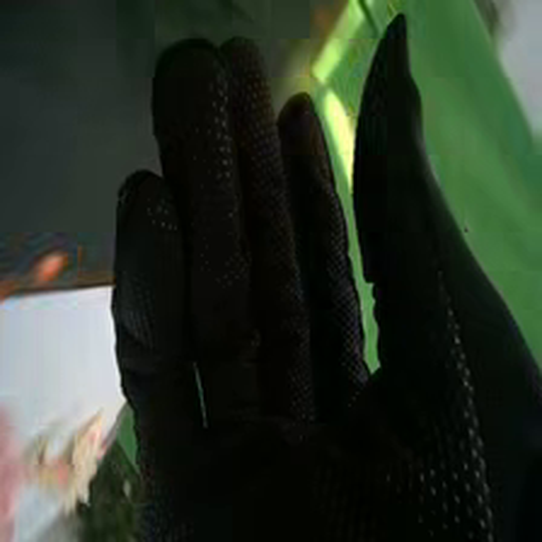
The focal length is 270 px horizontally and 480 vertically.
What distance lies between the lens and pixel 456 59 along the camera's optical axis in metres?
1.21

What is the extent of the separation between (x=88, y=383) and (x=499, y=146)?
1622 millimetres

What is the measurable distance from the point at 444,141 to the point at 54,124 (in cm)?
150.0

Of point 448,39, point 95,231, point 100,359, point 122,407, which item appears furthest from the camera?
point 448,39

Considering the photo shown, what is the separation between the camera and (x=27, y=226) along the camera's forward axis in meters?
0.14

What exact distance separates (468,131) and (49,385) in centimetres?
155.9

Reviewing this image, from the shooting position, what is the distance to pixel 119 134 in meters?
0.16

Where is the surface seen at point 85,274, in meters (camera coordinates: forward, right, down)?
(0.196, -0.136, 0.002)

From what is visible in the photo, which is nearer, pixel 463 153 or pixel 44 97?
pixel 44 97

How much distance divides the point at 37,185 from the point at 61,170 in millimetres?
11

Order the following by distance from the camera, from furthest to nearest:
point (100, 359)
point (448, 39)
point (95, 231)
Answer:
point (448, 39) → point (100, 359) → point (95, 231)

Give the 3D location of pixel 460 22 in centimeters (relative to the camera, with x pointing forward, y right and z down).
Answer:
(119.2, 82.4, -60.9)

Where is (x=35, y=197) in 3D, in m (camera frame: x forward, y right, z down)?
(0.131, -0.116, -0.020)

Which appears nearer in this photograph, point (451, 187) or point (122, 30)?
point (122, 30)

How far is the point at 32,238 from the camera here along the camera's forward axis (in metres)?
0.14

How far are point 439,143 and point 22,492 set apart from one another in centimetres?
152.0

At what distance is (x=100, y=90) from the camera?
0.435 ft

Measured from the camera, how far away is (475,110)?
1237 millimetres

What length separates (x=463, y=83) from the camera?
122.3 cm

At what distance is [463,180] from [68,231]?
5.141 ft

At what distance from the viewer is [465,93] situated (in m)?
1.23

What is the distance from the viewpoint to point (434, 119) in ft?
4.15

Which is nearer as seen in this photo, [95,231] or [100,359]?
[95,231]
